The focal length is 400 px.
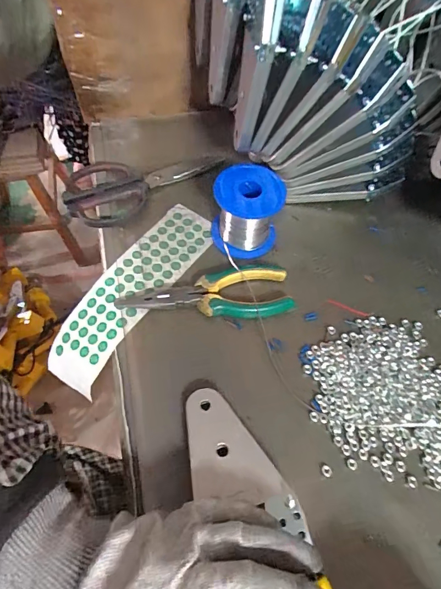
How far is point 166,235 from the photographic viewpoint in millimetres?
407

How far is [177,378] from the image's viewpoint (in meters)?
0.33

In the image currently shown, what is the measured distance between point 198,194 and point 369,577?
374 millimetres

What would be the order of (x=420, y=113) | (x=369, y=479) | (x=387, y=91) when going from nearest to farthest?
(x=369, y=479) < (x=387, y=91) < (x=420, y=113)

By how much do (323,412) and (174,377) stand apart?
12.4 centimetres

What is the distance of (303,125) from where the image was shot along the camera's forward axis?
1.141 feet

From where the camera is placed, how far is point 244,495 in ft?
0.87

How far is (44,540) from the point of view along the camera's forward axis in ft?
0.76

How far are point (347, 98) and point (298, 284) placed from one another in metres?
0.16

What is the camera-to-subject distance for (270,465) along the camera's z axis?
282 mm

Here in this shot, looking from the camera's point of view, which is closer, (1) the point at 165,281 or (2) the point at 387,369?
(2) the point at 387,369

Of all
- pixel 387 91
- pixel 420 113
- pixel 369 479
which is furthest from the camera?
pixel 420 113

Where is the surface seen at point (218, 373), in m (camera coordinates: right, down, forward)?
(-0.002, 0.066, 0.335)

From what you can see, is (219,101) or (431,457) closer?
(431,457)

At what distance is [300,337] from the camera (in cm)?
35.5

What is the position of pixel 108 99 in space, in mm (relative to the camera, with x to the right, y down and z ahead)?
(-140, -241, 496)

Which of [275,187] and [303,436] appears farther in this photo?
[275,187]

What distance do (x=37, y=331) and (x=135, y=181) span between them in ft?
2.62

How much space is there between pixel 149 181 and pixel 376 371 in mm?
301

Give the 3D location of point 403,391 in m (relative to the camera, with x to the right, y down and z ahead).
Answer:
(0.151, 0.079, 0.329)

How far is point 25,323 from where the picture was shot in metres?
1.07

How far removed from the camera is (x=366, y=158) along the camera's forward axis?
390 millimetres

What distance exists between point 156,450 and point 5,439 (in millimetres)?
104
